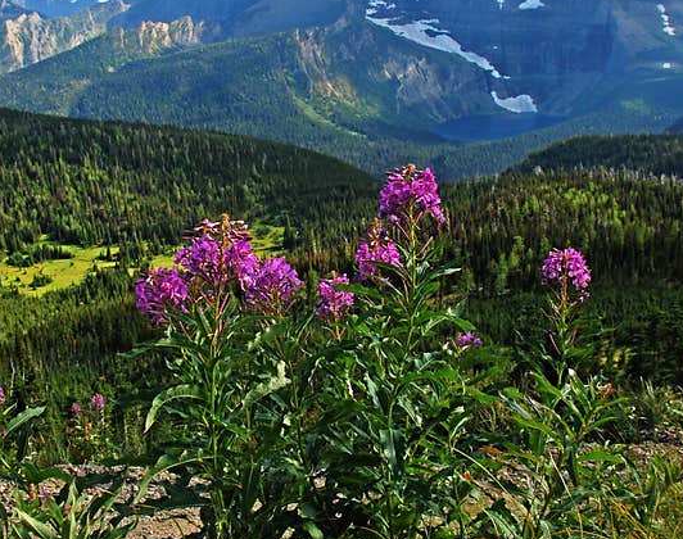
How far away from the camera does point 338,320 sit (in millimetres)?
4624

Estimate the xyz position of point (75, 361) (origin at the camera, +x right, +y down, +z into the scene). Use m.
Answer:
(-19.97, 6.90, 52.53)

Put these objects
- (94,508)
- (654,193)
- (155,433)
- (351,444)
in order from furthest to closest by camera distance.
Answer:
(654,193) → (155,433) → (351,444) → (94,508)

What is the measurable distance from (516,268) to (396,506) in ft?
164

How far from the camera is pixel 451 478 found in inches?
165

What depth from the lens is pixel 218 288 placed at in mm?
3565

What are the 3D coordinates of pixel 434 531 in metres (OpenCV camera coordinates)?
(0.50, 1.44, 4.02)

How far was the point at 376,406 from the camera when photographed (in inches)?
157

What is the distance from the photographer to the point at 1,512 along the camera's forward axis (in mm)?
3442

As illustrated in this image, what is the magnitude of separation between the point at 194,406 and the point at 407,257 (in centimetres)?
150

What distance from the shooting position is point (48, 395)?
24.6m

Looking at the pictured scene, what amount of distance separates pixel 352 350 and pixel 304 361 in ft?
0.91

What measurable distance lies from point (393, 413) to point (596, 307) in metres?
28.9

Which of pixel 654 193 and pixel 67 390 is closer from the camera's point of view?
pixel 67 390

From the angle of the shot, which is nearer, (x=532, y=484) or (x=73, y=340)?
(x=532, y=484)

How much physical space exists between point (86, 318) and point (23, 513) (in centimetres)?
6441

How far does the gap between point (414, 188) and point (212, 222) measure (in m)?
1.43

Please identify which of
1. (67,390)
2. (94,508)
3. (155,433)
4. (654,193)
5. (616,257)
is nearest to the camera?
(94,508)

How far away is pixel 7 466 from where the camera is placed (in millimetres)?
3515

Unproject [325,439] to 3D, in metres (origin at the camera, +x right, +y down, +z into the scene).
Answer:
(-0.09, 0.96, 4.07)

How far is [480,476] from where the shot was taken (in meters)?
4.69

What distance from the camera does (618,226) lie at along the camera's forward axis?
65.2 m

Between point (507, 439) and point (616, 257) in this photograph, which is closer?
point (507, 439)
